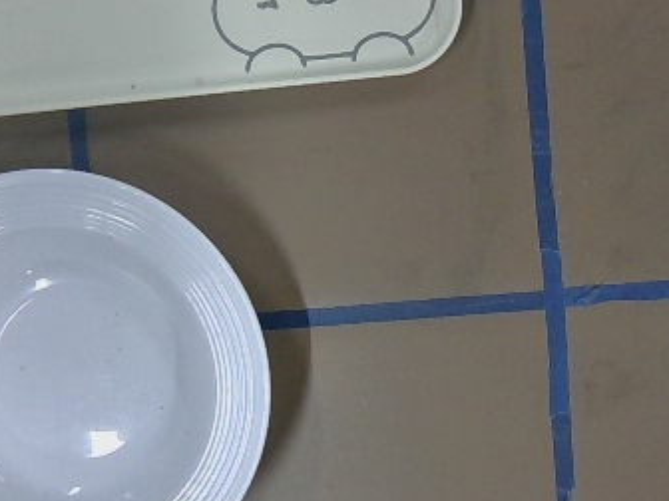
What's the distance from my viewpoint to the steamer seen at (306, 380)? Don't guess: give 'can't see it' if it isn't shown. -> can't see it
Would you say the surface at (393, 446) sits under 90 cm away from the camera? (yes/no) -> Yes.
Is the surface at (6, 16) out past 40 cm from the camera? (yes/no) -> Yes.
